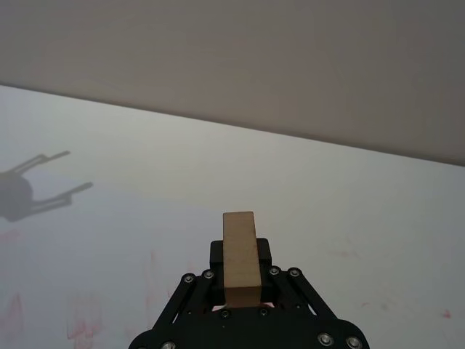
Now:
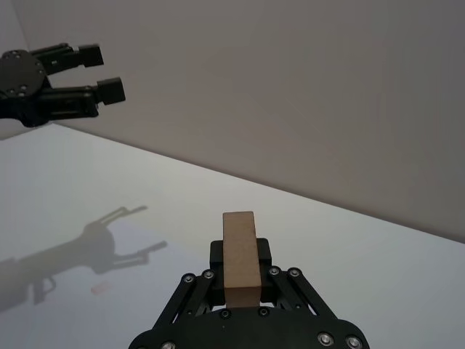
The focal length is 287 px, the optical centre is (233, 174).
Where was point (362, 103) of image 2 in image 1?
[285, 13]
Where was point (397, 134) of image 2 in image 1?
[321, 45]
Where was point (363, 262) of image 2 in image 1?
[296, 179]
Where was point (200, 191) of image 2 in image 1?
[131, 131]
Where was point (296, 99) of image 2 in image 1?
[218, 15]
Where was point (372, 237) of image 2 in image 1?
[305, 157]
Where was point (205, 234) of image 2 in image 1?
[136, 171]
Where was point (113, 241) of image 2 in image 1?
[30, 188]
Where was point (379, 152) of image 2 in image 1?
[307, 68]
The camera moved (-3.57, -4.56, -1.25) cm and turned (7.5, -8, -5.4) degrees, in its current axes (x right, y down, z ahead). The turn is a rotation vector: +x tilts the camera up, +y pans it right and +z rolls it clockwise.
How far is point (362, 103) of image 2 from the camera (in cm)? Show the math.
Same point in image 1: (285, 13)
Lens distortion: small
Without the rotation = (285, 13) rotated by (-7.5, 8, 5.4) degrees = (336, 61)
Parallax in y = 61 - 103 = -42 px
Pixels from centre = 61 - 174 = -113 px
Depth = (focal length × move down - pixels from centre × move ahead) / parallax = (287 × (-4.56) - (-113) × (-1.25)) / (-42) = (-1308.72 - 141.25) / (-42) = -1449.97 / (-42) = 34.5 cm
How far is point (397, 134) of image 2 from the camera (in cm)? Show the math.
Same point in image 1: (321, 45)
Lens distortion: small
Without the rotation = (321, 45) rotated by (-7.5, 8, 5.4) degrees = (372, 93)
Parallax in y = 93 - 134 = -41 px
Pixels from centre = 93 - 174 = -81 px
Depth = (focal length × move down - pixels from centre × move ahead) / parallax = (287 × (-4.56) - (-81) × (-1.25)) / (-41) = (-1308.72 - 101.25) / (-41) = -1409.97 / (-41) = 34.4 cm
